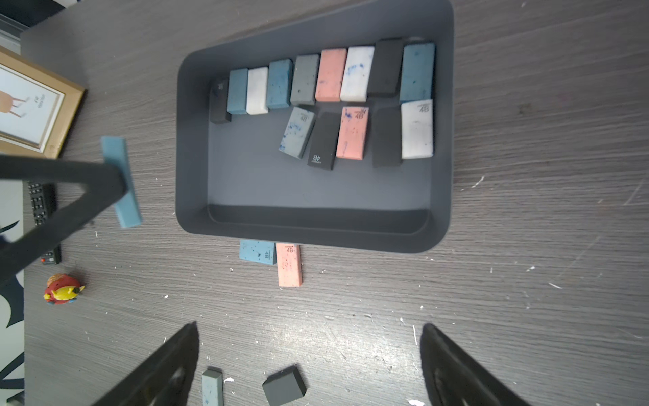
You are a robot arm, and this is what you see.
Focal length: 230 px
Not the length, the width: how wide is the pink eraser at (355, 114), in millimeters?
24

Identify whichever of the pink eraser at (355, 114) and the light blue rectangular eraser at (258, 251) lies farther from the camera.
light blue rectangular eraser

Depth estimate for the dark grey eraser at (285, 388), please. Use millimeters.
240

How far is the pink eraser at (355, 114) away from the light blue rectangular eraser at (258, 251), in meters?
0.166

